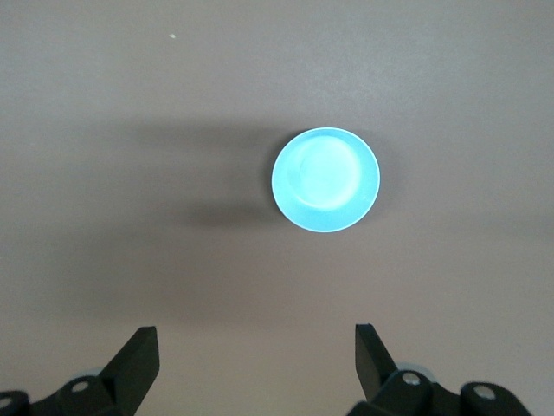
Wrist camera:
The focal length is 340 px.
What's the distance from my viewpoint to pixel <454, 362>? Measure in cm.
49.0 cm

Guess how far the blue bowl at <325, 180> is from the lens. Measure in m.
0.420 m

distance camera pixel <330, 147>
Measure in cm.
40.7 cm

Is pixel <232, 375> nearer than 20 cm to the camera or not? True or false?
false

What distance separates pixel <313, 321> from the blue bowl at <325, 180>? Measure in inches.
8.1 in

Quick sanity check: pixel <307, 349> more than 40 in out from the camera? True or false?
false

